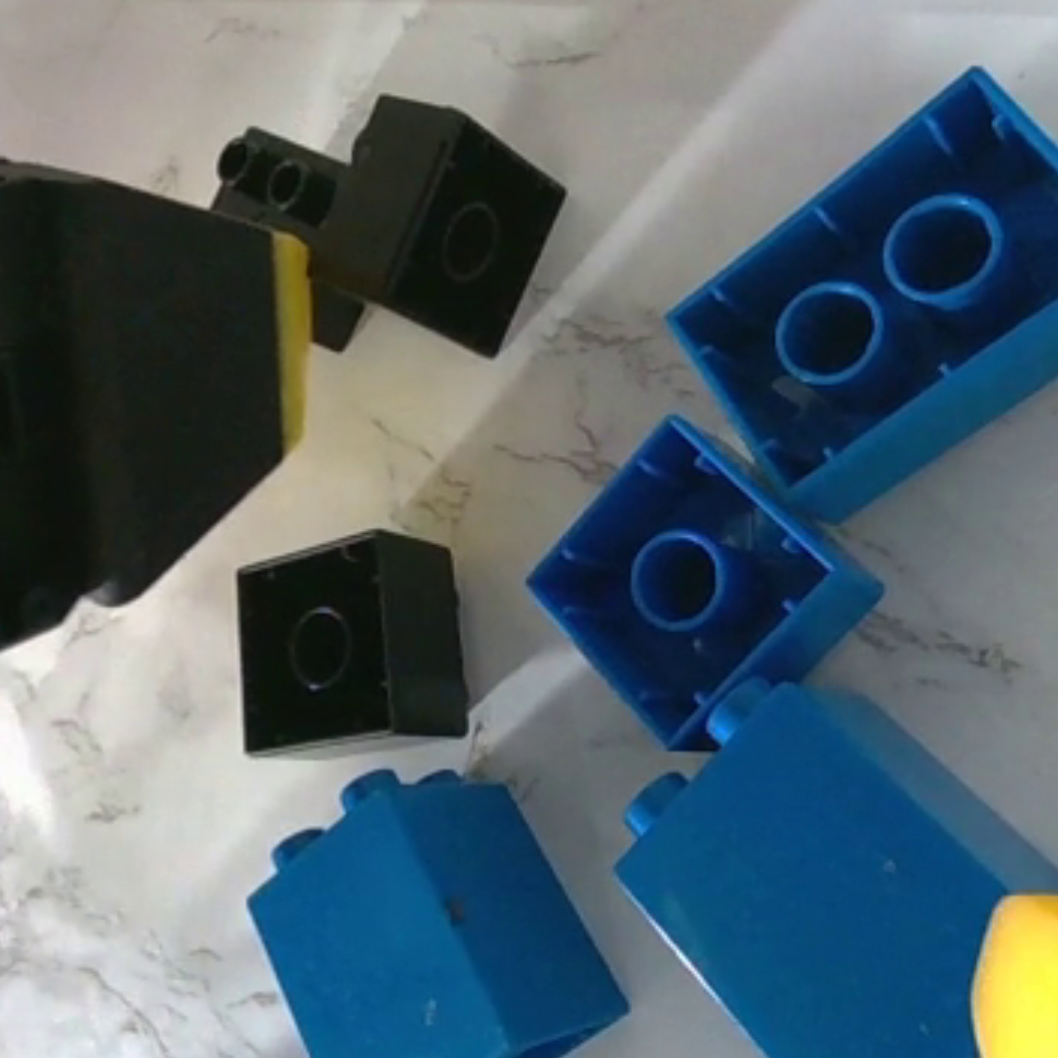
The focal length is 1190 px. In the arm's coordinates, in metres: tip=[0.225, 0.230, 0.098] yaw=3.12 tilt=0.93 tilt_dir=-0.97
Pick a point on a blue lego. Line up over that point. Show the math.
Blue lego: at (963, 269)
Going straight down, the gripper lands at: (690, 918)
Offset right in the picture ≈ 0.034 m
Offset up in the picture ≈ 0.078 m
Picture right, in the arm's axes = (cos(yaw), sin(yaw)) = (cos(3.12), sin(3.12)) = (-1.000, 0.022)
Picture up, in the arm's axes = (-sin(yaw), cos(yaw)) = (-0.022, -1.000)
Move = offset right * picture right + offset up * picture up = 0.034 * (-1.000, 0.022) + 0.078 * (-0.022, -1.000) = (-0.036, -0.077) m
Goal = tip + move = (0.225, 0.230) + (-0.036, -0.077) = (0.189, 0.153) m
Length of the move = sqrt((-0.036)^2 + (-0.077)^2) = 0.085 m
Lined up before the move (within 0.02 m)? 0.085 >= 0.02, so no
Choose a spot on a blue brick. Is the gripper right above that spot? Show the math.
Blue brick: at (440, 969)
Going straight down, the gripper lands at: (690, 918)
Offset right in the picture ≈ -0.035 m
Offset up in the picture ≈ -0.008 m
Picture right, in the arm's axes = (cos(yaw), sin(yaw)) = (cos(3.12), sin(3.12)) = (-1.000, 0.022)
Picture up, in the arm's axes = (-sin(yaw), cos(yaw)) = (-0.022, -1.000)
Move = offset right * picture right + offset up * picture up = -0.035 * (-1.000, 0.022) + (-0.008) * (-0.022, -1.000) = (0.035, 0.007) m
Goal = tip + move = (0.225, 0.230) + (0.035, 0.007) = (0.260, 0.237) m
Length of the move = sqrt(0.035^2 + 0.007^2) = 0.036 m
Lined up (within 0.02 m)? 0.036 >= 0.02, so no
